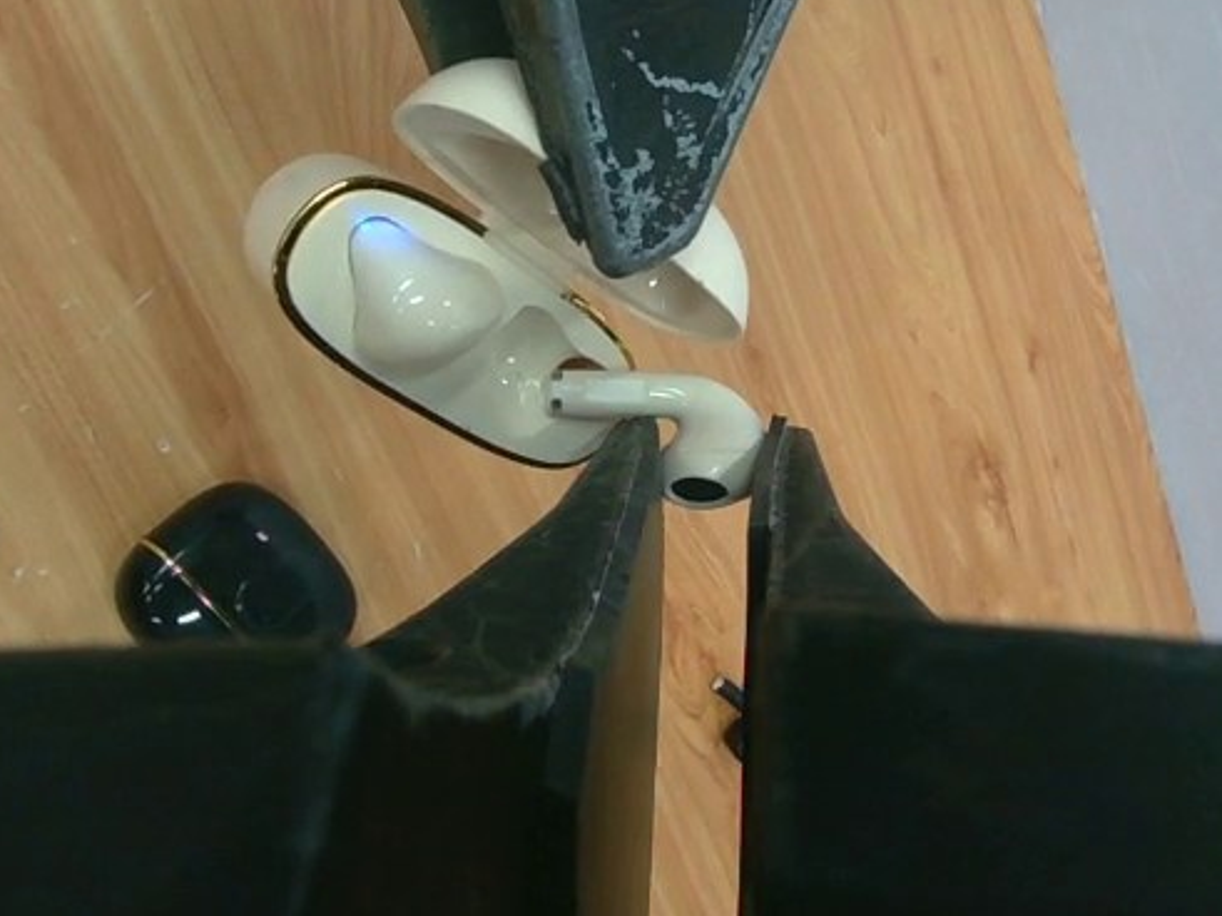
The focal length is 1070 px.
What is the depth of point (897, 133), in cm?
46.4
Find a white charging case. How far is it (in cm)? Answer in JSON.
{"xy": [466, 118], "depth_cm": 11.2}
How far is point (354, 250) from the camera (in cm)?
11.8
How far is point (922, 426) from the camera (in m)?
0.46
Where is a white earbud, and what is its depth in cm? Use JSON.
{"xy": [429, 302], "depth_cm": 12.2}
